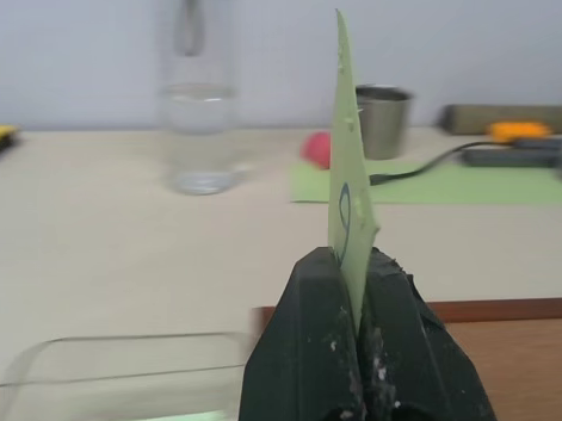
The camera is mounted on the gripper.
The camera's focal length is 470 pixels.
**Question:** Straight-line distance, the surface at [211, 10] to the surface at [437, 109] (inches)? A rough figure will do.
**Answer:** 15

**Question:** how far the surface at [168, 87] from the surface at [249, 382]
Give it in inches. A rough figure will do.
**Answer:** 15

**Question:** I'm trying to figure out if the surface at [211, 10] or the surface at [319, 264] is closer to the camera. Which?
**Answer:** surface at [319, 264]

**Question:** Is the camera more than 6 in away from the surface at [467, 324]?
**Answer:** yes

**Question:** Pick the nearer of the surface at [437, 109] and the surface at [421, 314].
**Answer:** surface at [421, 314]

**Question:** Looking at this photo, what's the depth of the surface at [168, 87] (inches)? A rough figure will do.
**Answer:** 16

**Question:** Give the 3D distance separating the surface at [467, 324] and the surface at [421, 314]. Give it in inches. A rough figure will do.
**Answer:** 9

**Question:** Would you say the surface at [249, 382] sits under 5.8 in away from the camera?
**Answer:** yes

